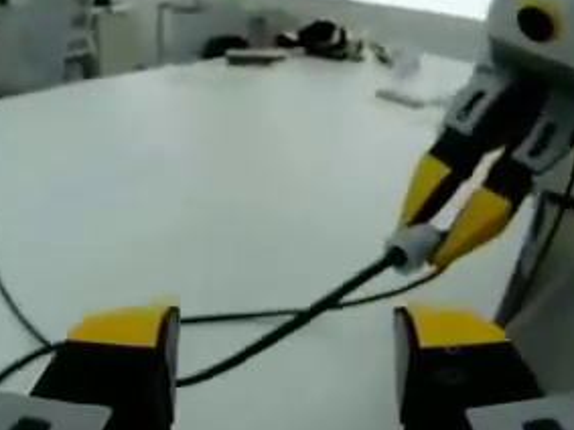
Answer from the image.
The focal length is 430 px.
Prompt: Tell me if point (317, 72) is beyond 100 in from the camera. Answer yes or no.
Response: No.

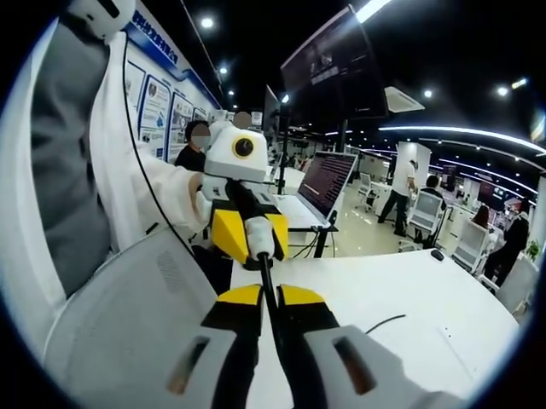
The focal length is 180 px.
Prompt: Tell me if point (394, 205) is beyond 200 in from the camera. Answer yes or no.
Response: No.

